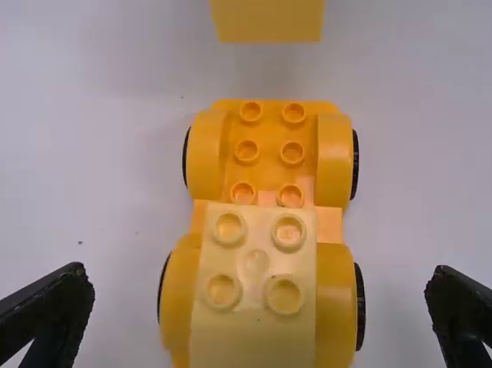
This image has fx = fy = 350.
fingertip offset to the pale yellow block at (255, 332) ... 1 mm to the left / 5 mm down / 12 mm back
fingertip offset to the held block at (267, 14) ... 3 mm to the right / 66 mm up / 34 mm forward
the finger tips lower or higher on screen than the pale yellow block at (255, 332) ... higher
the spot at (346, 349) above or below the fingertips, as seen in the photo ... below
